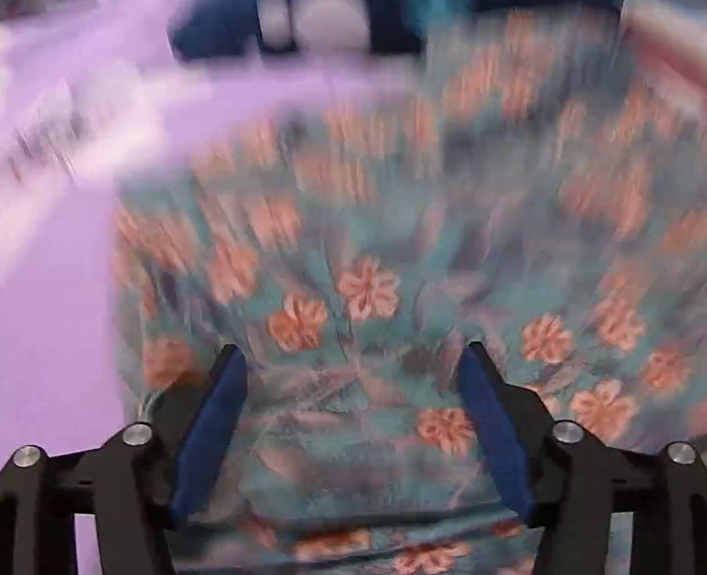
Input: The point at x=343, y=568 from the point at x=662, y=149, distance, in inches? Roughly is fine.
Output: 10 in
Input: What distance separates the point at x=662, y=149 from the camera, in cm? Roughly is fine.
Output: 19 cm
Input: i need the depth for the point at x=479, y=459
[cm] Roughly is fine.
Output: 11 cm
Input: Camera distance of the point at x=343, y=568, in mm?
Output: 88 mm
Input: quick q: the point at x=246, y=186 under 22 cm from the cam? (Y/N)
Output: Y
